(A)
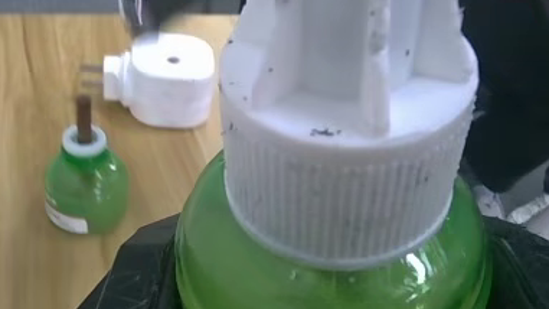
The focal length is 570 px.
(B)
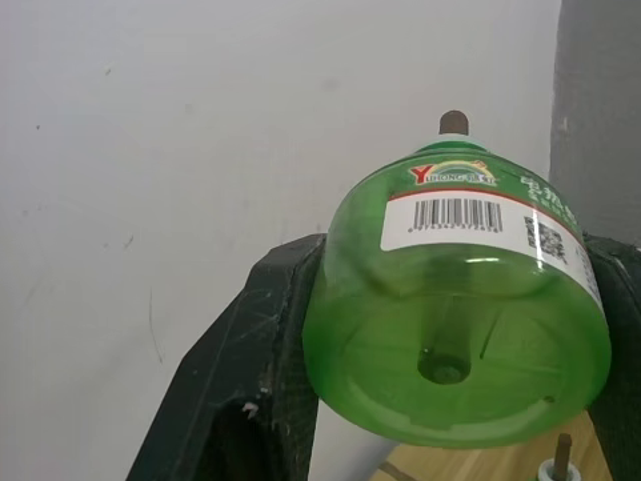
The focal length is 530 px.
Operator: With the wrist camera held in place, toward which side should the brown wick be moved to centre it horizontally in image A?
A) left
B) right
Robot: B
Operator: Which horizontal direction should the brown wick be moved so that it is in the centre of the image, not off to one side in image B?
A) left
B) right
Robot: A
